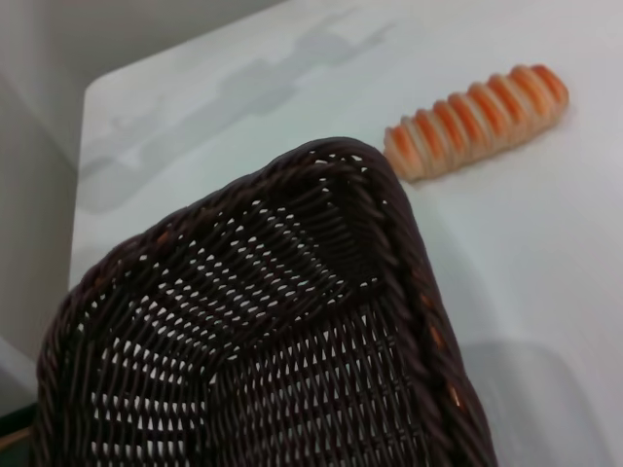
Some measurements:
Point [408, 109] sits 0.560 m from the camera.
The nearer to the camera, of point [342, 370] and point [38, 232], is point [342, 370].
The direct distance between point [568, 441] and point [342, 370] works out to 0.137 m.
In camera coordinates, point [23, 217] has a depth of 0.655 m.
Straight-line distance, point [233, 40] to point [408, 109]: 0.297 m.
